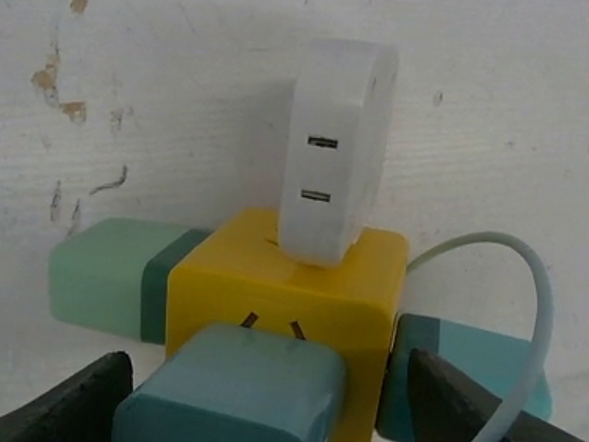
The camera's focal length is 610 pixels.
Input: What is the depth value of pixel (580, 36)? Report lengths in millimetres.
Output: The depth is 245 millimetres.
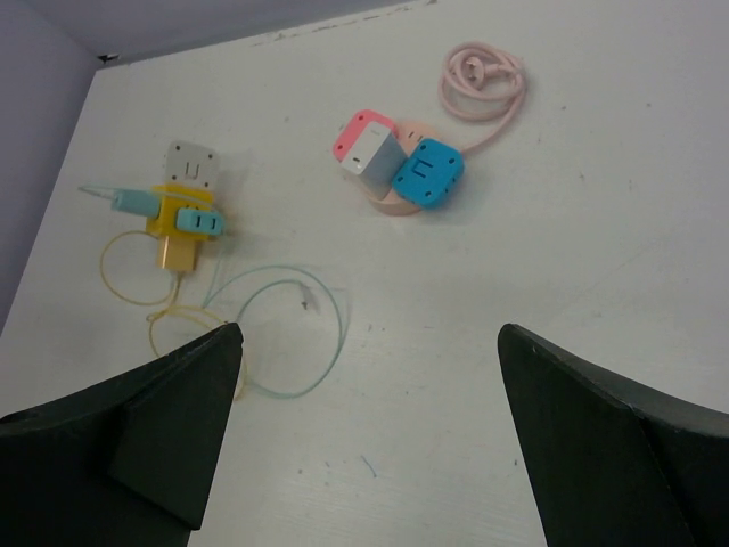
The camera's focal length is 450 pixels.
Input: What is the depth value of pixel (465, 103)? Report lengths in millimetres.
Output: The depth is 495 millimetres.
